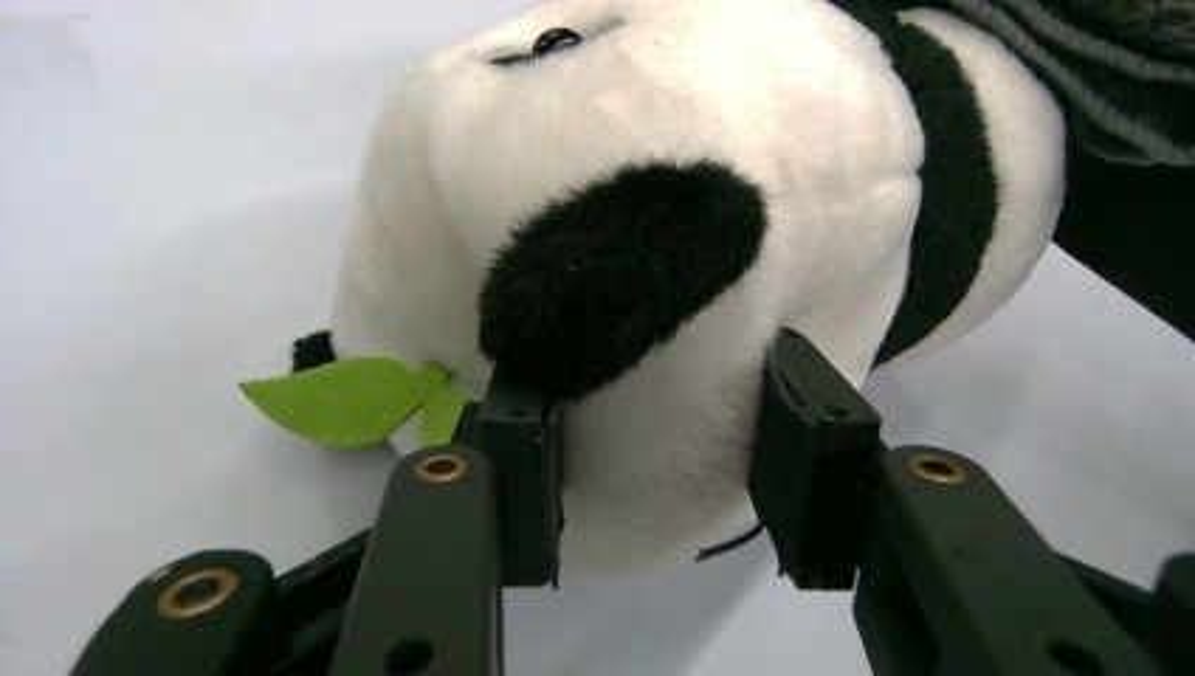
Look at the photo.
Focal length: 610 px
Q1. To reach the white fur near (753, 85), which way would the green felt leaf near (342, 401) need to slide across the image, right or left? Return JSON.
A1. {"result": "right"}

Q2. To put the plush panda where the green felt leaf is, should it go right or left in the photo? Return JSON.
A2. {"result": "left"}

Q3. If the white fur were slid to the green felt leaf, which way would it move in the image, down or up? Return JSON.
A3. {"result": "down"}

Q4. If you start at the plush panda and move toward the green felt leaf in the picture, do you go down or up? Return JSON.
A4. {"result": "down"}

